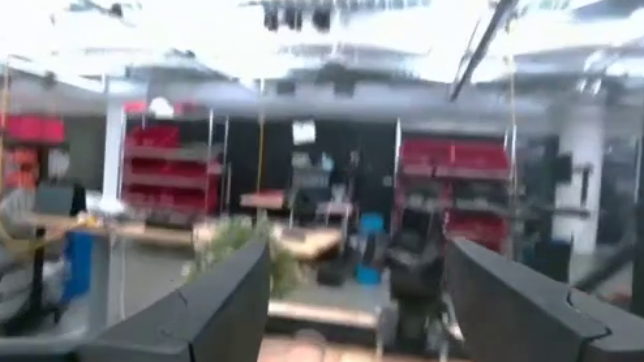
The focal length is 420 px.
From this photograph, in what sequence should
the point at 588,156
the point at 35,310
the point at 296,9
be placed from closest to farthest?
the point at 35,310, the point at 588,156, the point at 296,9

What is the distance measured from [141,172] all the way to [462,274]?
4.53 meters

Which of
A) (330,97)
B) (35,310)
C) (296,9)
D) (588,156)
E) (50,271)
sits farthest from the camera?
(330,97)

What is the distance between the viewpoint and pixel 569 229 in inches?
132.83

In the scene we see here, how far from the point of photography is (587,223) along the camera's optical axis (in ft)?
11.02

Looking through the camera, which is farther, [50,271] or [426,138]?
[426,138]

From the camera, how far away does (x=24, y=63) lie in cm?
422.7

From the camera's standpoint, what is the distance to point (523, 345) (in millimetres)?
73

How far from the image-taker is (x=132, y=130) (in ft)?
14.14

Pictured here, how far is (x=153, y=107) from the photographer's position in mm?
4349

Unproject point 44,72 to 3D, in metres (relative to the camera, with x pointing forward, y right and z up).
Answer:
(4.273, -2.818, 1.106)

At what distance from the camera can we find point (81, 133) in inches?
169.60

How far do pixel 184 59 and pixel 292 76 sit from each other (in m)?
1.16

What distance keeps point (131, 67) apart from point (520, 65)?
387.6cm

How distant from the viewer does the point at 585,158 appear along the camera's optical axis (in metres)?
3.49

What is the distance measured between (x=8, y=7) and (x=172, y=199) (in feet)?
7.37

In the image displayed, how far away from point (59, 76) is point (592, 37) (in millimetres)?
5099

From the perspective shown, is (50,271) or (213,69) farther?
(213,69)

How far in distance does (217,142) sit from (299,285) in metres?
3.66

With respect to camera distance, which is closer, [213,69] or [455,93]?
[455,93]

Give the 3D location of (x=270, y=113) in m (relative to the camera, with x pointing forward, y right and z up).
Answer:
(4.211, -0.513, 0.665)

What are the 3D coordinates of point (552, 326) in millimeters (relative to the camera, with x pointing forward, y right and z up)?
(65, 36, -23)

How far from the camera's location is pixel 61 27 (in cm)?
404.2
